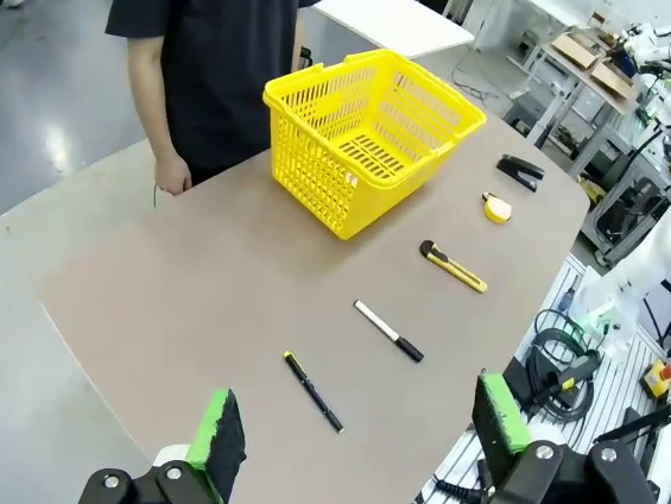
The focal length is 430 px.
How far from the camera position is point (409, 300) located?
27.57 inches

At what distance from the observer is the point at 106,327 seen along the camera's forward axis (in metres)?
0.536

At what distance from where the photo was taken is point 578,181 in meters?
2.455

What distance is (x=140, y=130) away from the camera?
2.030 metres

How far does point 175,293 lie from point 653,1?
4.776m

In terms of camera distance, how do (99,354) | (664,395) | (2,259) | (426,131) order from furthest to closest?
(2,259), (664,395), (426,131), (99,354)

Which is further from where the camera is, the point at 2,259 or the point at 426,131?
the point at 2,259

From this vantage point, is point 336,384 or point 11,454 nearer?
point 336,384

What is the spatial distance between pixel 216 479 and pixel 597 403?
104.5 cm

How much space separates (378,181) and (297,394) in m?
0.305

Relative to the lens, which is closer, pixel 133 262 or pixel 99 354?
pixel 99 354

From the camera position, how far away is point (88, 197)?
5.506ft

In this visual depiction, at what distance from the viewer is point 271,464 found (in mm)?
497

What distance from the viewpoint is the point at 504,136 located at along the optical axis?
1105mm

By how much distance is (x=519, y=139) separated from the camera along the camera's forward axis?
1122 millimetres

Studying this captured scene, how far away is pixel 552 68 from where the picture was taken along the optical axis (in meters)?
3.461

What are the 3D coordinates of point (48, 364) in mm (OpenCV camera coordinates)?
(-1003, 390, 1233)

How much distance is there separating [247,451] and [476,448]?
45.4cm

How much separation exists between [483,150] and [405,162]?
274 millimetres

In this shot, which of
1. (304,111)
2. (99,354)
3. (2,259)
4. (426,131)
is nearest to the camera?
(99,354)

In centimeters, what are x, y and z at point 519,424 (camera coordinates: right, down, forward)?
(5.0, 4.6, 10.2)

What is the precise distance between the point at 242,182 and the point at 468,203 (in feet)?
1.537

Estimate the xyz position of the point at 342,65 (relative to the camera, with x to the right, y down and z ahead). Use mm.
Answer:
(14, -333, 722)
